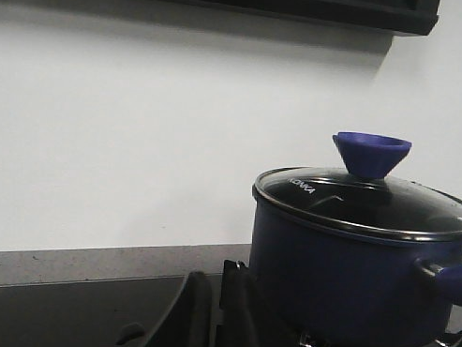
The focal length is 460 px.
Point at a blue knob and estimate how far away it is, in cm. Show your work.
Pixel: (371, 153)
Endpoints: (339, 153), (401, 160)
Apparent size = sqrt((401 - 339)^2 + (160 - 153)^2) = 62 px
Real size ≈ 4.6 cm
Distance from the camera = focal length * real size / apparent size = 460 * 4.6 / 62 = 34.1 cm
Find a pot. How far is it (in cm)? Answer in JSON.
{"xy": [341, 267], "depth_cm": 30.0}
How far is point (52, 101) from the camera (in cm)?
52.5
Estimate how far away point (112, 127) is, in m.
0.55
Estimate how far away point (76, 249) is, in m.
0.57
